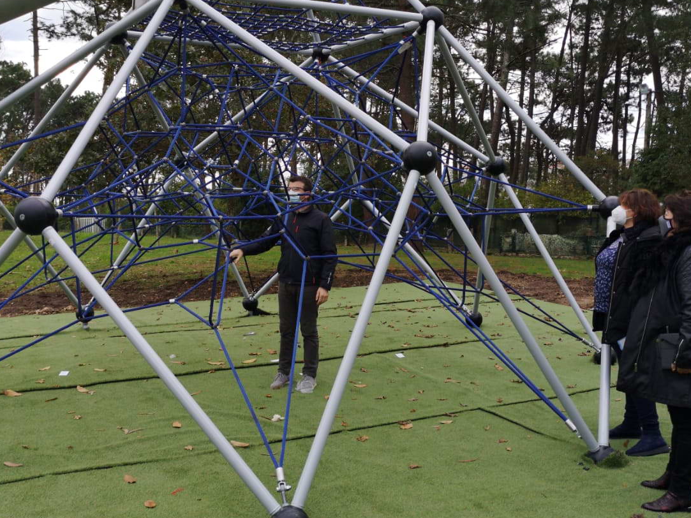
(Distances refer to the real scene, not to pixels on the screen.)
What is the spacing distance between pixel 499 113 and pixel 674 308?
17473 millimetres

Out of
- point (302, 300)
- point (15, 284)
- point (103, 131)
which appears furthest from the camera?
point (15, 284)

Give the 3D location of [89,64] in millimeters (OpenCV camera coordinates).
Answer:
(-1845, -1407, 4803)

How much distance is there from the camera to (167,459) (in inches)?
157

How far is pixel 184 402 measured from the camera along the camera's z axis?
3.10 m

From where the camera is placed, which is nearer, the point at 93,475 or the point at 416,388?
the point at 93,475

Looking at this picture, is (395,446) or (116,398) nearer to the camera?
(395,446)

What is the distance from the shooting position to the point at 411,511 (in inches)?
132

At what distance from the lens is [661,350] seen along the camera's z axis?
3.29 m

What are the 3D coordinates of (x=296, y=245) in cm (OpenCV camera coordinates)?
(-39, -11, 529)

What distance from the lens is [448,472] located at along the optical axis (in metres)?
3.86

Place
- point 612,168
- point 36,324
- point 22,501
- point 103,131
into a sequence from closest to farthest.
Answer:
point 22,501, point 103,131, point 36,324, point 612,168

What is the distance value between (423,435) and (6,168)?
4018 millimetres

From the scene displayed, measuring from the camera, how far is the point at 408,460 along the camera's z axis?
13.2 feet

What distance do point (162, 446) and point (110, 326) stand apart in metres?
4.39

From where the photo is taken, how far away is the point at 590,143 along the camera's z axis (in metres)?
30.1

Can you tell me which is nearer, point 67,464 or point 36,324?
point 67,464

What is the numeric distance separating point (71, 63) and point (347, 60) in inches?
116

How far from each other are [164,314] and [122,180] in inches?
184

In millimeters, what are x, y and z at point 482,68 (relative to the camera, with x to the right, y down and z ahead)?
(1102, -1539, 5400)

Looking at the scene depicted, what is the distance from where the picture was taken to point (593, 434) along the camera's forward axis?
4521mm

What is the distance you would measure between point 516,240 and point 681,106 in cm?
632

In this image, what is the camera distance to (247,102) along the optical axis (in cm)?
1034
